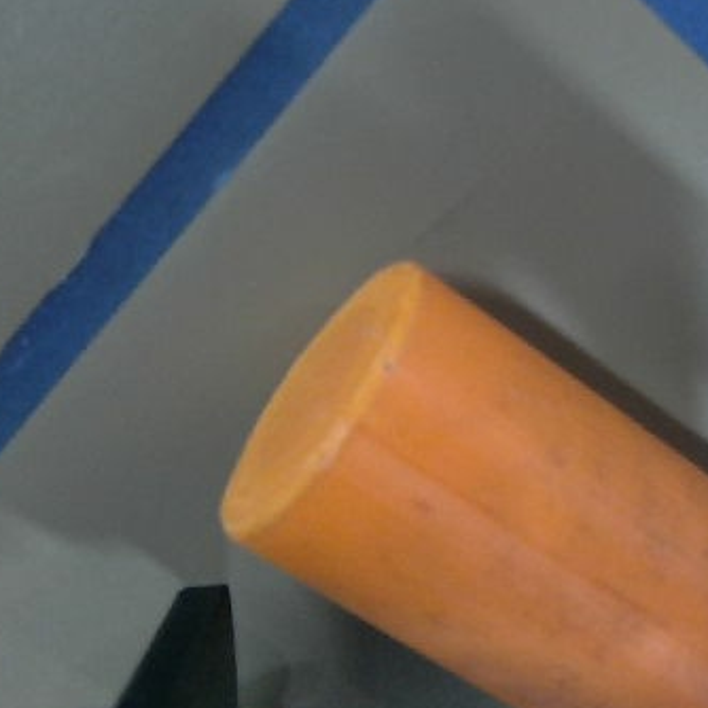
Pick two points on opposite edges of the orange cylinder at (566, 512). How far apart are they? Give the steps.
Physical size ≈ 4.4 cm
Opposite edges: (456, 670), (631, 420)
Size in the image = √((631 - 456)² + (670 - 420)²) = 305 px
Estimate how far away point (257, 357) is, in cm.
16.2
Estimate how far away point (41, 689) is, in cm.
16.7
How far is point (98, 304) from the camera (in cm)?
15.6
